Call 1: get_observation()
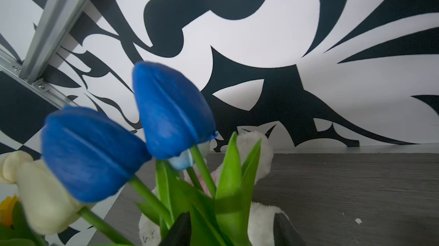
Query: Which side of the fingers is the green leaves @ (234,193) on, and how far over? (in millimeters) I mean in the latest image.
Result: left: 4 mm
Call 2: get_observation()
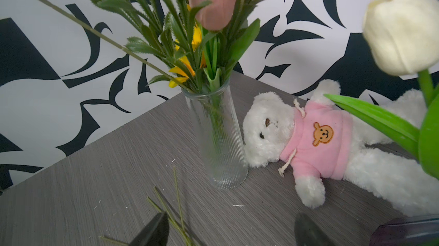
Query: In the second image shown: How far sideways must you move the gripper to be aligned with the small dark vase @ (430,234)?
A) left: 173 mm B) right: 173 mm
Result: B
